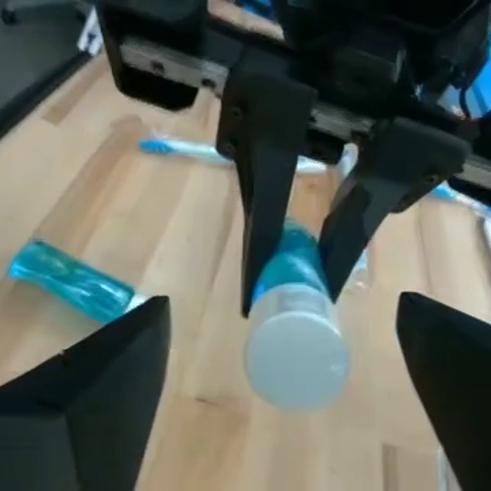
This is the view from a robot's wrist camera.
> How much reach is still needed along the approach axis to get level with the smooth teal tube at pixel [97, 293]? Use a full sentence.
Depth-wise, along the approach, the smooth teal tube at pixel [97, 293] lies in front of the fingers by 131mm.
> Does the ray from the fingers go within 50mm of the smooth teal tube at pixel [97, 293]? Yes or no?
no
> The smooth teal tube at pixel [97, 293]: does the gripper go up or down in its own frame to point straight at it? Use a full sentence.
In the gripper's own frame, pointing straight at the smooth teal tube at pixel [97, 293] requires the gripper to move down.
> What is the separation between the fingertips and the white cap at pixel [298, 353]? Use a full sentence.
Right now, the white cap at pixel [298, 353] is 19mm from the gripper tips.
